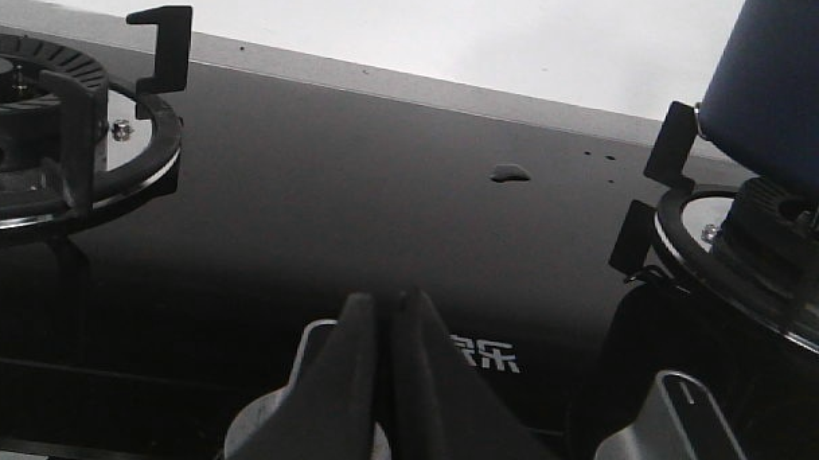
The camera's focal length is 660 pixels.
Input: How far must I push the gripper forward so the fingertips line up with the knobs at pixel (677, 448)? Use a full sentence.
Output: The approach depth from the fingertips to the knobs at pixel (677, 448) is about 2.7 centimeters.
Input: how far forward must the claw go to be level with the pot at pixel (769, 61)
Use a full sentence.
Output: The forward offset of the pot at pixel (769, 61) from the gripper's fingertips along the approach axis is 20.3 centimeters.
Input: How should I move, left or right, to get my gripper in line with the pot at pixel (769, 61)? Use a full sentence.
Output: To line up with the pot at pixel (769, 61), the gripper must shift right.
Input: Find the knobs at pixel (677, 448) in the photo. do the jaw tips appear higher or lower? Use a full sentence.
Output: In the photo, the jaw tips appear higher than the knobs at pixel (677, 448).
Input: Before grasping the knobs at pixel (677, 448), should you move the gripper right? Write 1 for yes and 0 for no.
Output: 1
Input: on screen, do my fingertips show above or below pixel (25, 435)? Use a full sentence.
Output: In the frame, the fingertips are above pixel (25, 435).
